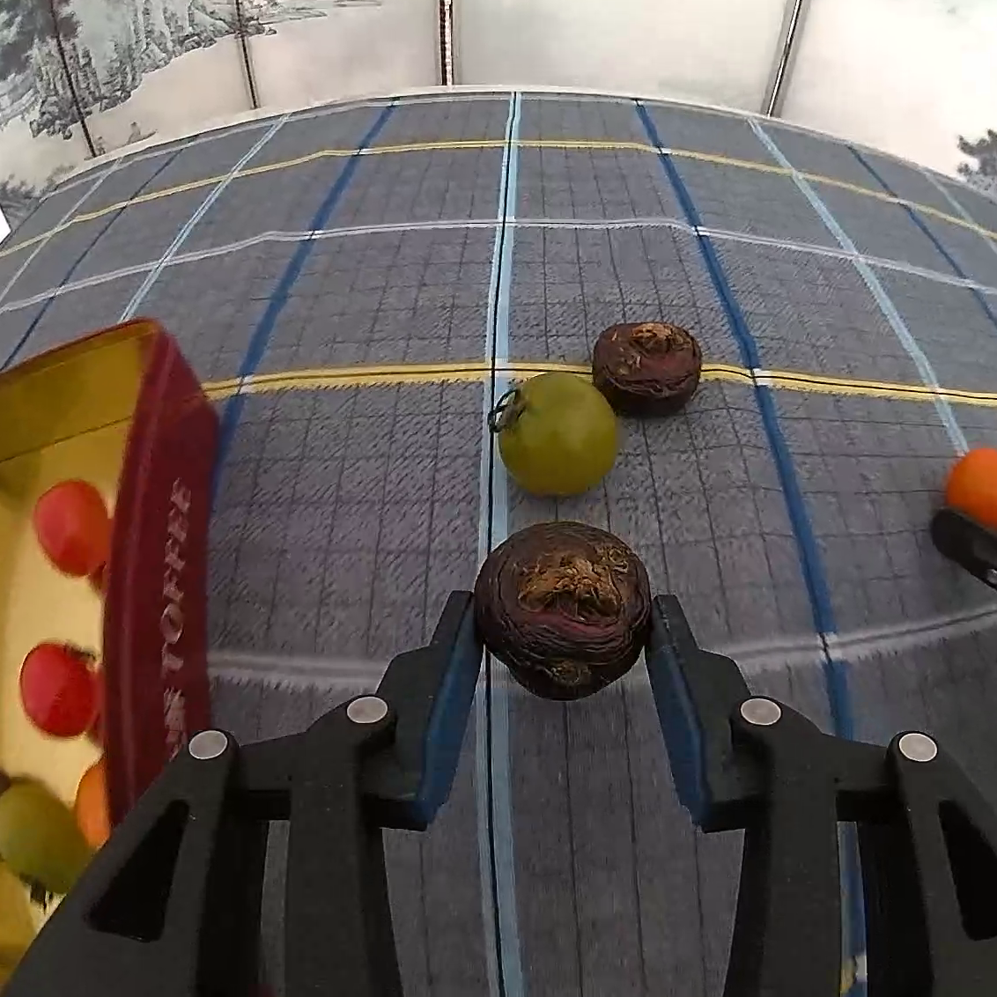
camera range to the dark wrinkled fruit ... 10 centimeters
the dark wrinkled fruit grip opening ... 4 centimeters
